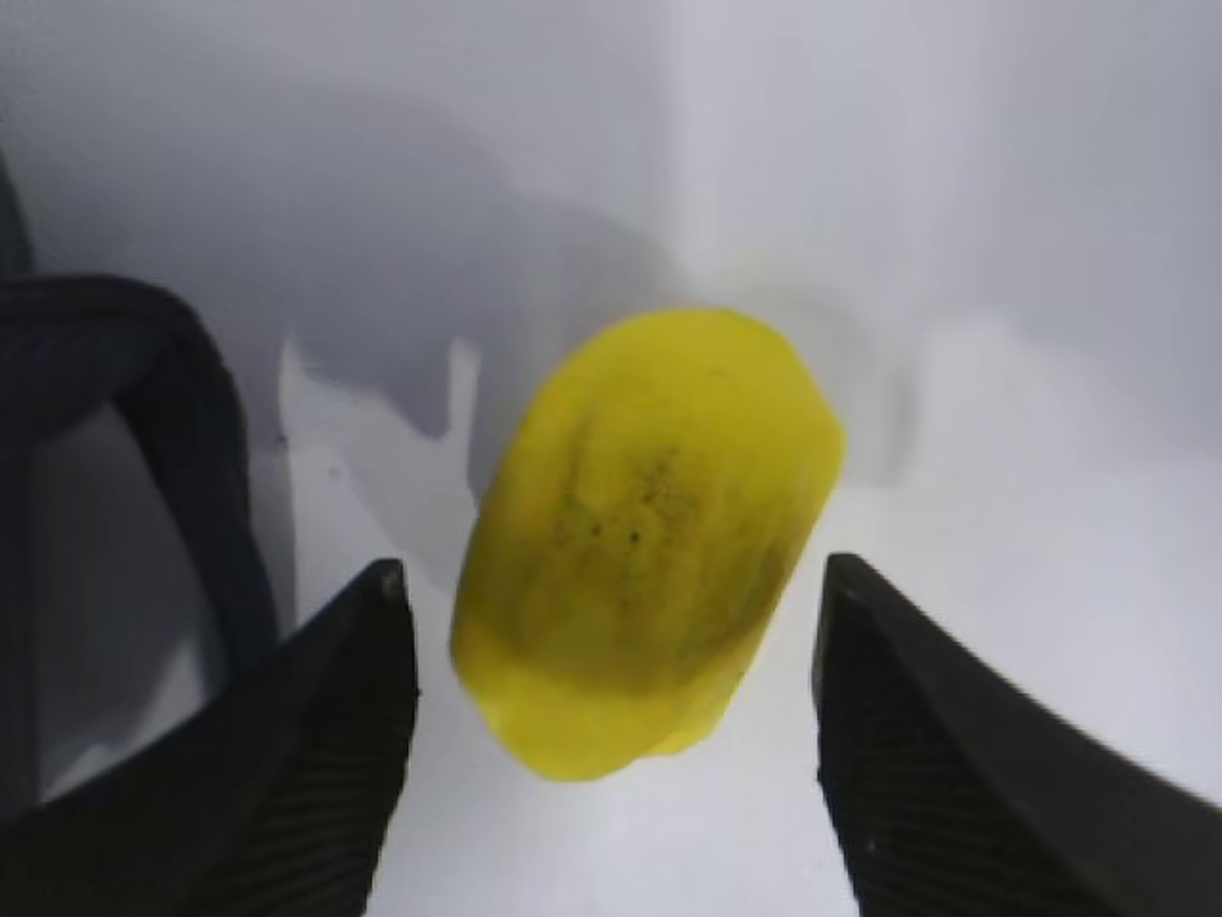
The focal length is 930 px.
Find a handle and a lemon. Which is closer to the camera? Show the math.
Handle: pixel (184, 402), depth ≈ 15.9 cm
Lemon: pixel (652, 547), depth ≈ 11.1 cm
Comparison: 11.1 < 15.9
Closer: lemon
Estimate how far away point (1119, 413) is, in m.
0.14
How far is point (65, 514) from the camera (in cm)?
18.4
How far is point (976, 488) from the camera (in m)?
0.15
